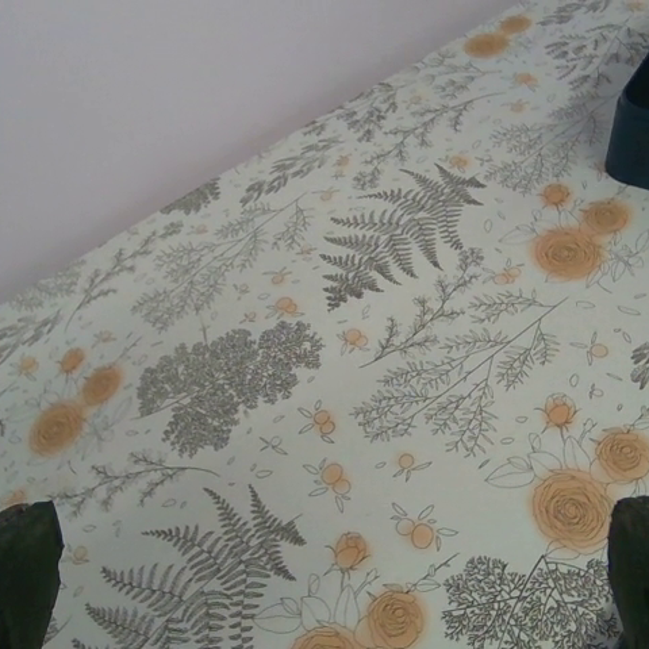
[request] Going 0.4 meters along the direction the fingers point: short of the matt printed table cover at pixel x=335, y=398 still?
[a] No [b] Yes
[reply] [a] No
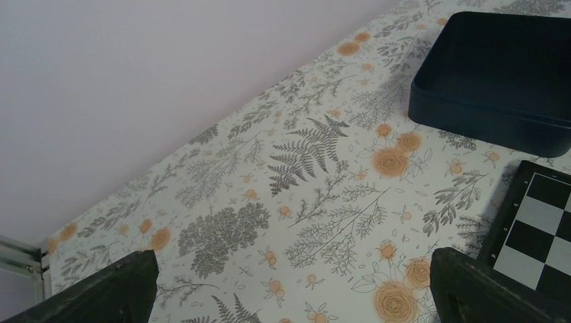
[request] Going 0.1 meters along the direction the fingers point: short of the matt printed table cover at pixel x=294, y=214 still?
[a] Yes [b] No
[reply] [a] Yes
